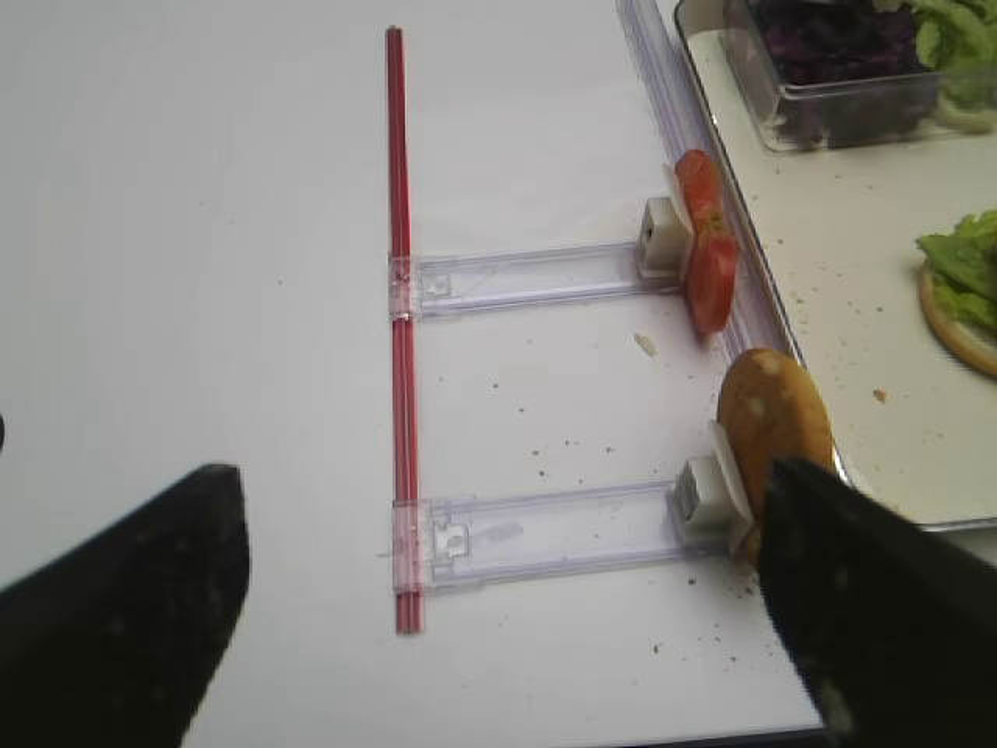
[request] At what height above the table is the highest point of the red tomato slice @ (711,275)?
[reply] Its top is 5 cm up.
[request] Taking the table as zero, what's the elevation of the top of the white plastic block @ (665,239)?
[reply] Its top is 5 cm up.
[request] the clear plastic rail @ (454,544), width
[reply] Around 4 cm, I'd say.
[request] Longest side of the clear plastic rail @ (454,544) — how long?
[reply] Somewhere around 12 cm.
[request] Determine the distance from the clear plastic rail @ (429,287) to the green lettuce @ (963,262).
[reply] Just about 27 cm.
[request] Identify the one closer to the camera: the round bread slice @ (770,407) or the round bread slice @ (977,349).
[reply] That would be the round bread slice @ (770,407).
